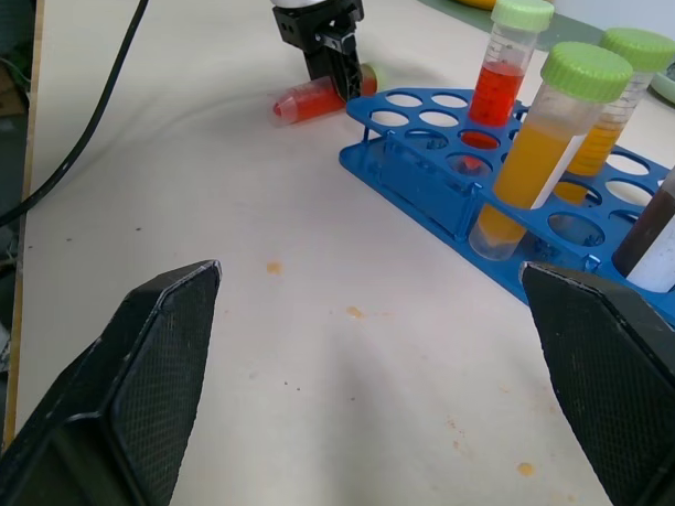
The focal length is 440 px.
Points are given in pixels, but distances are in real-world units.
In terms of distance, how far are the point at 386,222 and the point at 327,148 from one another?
0.308 feet

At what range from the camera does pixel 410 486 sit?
0.163 m

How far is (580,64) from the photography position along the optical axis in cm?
17.6

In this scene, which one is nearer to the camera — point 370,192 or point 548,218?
point 548,218

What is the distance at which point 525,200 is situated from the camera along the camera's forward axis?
0.726 feet

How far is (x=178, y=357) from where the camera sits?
0.074 m

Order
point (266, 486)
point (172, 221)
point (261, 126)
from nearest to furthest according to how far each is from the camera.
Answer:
point (266, 486) → point (172, 221) → point (261, 126)

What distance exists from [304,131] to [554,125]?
20.8 cm

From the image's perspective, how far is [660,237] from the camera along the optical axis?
0.177 metres

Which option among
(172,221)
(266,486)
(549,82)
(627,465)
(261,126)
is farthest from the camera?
(261,126)

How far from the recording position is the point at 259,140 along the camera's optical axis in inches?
13.36

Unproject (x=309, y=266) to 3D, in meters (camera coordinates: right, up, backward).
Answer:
(-0.016, -0.007, -0.245)

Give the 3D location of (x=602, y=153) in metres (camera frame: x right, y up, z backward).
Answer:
(0.153, 0.057, -0.250)

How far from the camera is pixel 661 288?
18.8cm

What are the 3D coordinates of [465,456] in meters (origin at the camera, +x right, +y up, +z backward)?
(0.051, -0.081, -0.173)

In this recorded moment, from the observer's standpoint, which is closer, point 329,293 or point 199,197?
point 329,293

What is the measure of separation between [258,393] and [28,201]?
19.1 cm

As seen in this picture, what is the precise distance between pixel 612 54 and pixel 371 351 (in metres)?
0.169

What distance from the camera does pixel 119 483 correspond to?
5.9 cm

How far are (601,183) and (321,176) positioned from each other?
6.93 inches

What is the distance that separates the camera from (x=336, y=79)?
34.9cm

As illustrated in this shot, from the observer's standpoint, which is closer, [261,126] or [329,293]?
[329,293]

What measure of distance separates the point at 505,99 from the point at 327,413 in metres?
0.229
